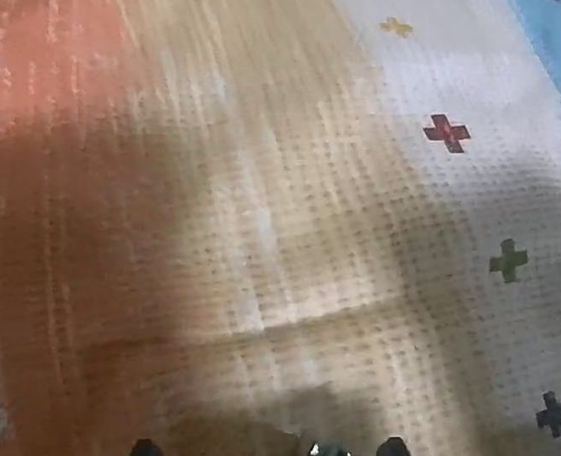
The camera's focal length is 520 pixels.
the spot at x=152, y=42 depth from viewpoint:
0.196 meters
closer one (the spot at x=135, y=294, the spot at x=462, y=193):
the spot at x=135, y=294
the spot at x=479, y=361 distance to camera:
0.155 meters
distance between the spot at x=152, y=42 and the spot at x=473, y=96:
0.133 meters
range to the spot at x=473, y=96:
0.210 meters
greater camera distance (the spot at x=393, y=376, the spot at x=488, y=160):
the spot at x=488, y=160
